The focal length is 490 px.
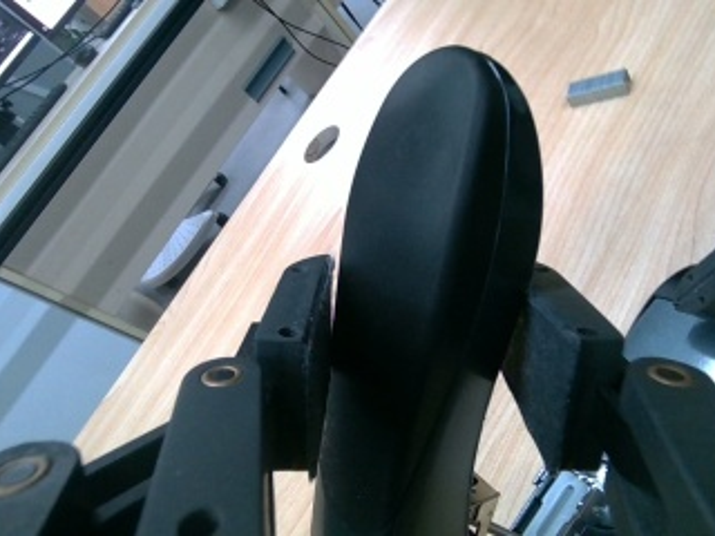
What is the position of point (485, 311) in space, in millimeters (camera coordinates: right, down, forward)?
(20, 7, 75)

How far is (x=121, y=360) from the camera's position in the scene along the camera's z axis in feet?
4.65

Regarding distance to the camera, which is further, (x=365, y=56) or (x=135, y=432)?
(x=365, y=56)

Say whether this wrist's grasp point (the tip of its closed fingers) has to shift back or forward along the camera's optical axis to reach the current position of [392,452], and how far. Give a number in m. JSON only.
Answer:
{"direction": "back", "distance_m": 0.036}

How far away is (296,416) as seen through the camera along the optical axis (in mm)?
75

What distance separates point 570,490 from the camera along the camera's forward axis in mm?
181

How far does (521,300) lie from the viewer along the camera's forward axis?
8.1 centimetres

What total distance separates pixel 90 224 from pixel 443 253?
1455mm

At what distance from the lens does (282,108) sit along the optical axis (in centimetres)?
221.1

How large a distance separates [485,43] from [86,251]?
1.26m

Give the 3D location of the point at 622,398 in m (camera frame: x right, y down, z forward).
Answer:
(0.037, 0.018, 0.067)

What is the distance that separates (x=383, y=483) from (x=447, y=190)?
0.05m

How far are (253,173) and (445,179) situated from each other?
205.6 centimetres

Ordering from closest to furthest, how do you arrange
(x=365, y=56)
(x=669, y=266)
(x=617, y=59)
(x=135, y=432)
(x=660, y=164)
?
(x=669, y=266) < (x=660, y=164) < (x=617, y=59) < (x=135, y=432) < (x=365, y=56)

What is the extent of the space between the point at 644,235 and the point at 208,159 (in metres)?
1.42

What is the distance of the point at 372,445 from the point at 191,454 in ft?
0.11

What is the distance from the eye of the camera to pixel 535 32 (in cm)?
37.5

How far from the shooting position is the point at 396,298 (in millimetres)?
78

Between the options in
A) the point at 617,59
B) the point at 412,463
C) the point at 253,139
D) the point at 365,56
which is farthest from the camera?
the point at 253,139

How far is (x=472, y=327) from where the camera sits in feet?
0.24

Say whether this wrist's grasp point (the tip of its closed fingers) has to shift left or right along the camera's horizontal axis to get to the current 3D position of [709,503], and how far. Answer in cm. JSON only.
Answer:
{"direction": "right", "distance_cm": 2.2}

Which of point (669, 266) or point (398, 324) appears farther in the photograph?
point (669, 266)

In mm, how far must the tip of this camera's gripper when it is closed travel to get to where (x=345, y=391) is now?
34

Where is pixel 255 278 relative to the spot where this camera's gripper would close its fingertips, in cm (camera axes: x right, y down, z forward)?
(-10.7, 0.3, 34.4)

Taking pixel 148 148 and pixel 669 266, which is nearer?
pixel 669 266

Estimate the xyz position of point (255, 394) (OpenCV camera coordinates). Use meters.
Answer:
(-0.014, 0.017, 0.066)

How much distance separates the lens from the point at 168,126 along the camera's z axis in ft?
4.52
